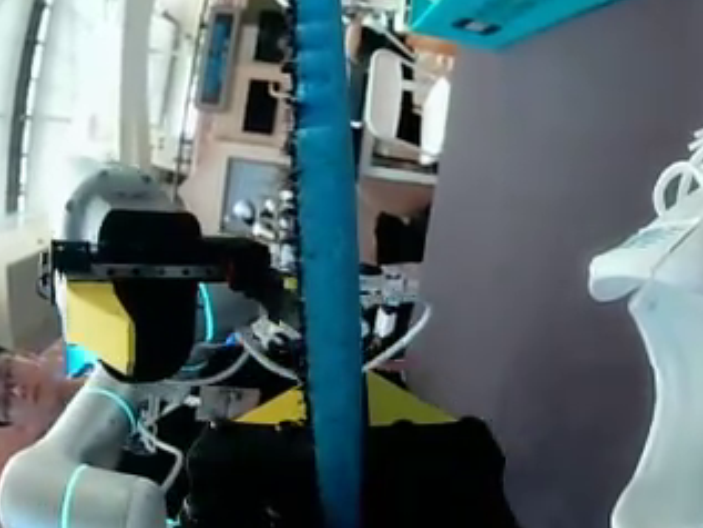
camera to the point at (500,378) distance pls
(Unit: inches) 21.7in
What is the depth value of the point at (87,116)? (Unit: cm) 676.6cm
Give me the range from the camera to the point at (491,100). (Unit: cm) 65.9cm
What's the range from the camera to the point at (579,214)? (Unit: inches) 16.3in
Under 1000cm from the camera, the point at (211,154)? yep
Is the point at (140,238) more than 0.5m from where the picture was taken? nope
